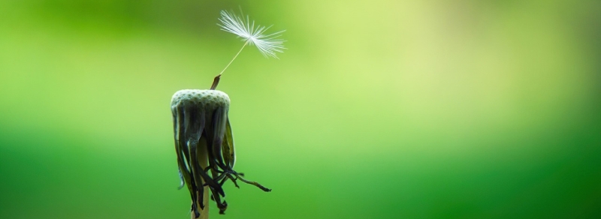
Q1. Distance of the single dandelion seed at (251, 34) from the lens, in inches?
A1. 3.4in

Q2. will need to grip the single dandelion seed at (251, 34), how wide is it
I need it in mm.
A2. 10mm

